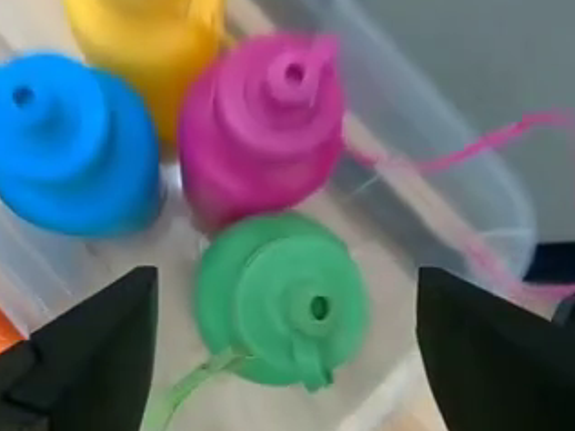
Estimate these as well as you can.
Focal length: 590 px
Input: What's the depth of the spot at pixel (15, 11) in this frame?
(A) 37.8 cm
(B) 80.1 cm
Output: A
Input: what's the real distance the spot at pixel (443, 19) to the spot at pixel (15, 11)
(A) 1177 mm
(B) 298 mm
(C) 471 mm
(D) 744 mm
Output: A
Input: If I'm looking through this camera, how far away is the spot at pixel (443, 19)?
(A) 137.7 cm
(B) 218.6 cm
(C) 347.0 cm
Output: A
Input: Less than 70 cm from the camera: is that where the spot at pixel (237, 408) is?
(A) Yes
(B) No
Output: A
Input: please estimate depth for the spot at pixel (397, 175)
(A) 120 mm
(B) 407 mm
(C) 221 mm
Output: B
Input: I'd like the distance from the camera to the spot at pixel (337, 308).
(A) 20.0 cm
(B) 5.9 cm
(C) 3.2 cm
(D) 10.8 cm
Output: A
